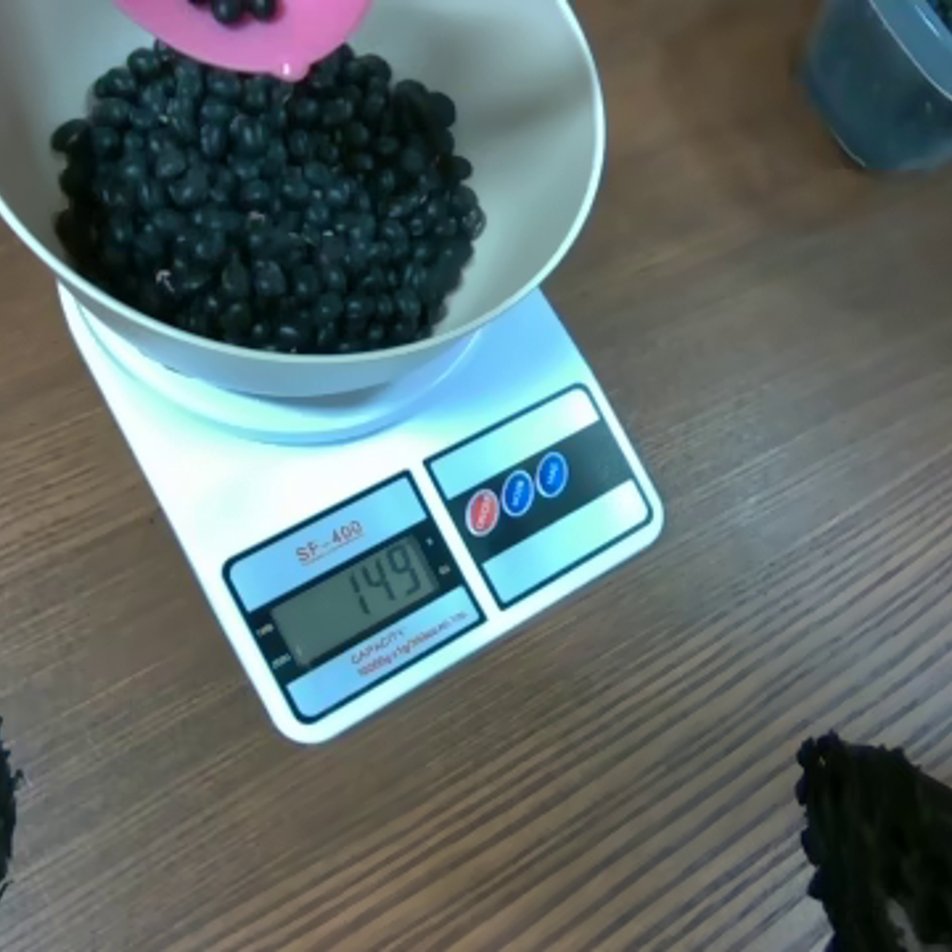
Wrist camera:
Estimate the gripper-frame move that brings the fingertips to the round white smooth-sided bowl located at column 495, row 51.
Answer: Move 2.0 centimetres right, 7.5 centimetres up and 23.2 centimetres forward.
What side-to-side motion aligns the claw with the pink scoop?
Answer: Maybe 3.5 centimetres left.
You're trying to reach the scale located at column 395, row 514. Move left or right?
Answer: Left, judging by the image.
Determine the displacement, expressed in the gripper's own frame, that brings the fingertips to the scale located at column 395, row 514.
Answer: Using the gripper's own axes, the move from the fingertips to the scale located at column 395, row 514 is 1.2 centimetres left, 5.9 centimetres down and 17.1 centimetres forward.
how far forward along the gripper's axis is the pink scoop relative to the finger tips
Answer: Looks like 15.0 centimetres.
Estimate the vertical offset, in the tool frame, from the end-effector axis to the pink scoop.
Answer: Target offset 7.5 centimetres up.
